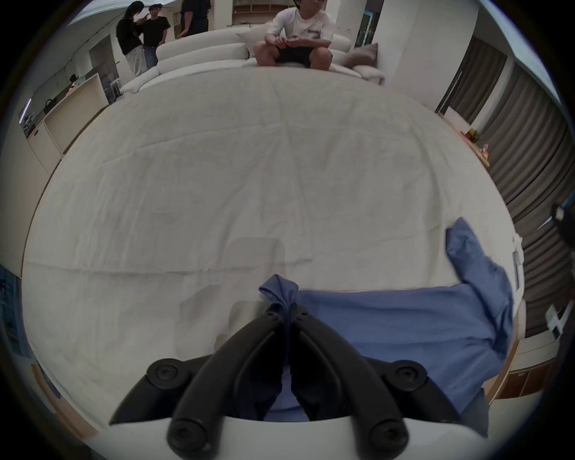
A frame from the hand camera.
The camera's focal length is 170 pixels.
<question>Depth estimate for the point at [268, 135], please.</question>
<answer>Around 22 cm.</answer>
<question>depth from camera for the point at [156, 173]</question>
<answer>Depth: 17 cm.</answer>
<question>what is distance of the point at [435, 268] to the camera</question>
<answer>16 cm.</answer>
<question>How far is the point at [237, 269] from where the picture was taken?</question>
<answer>It's 14 cm away.</answer>
<question>the depth at the point at [366, 254]?</question>
<answer>I'd say 16 cm.</answer>
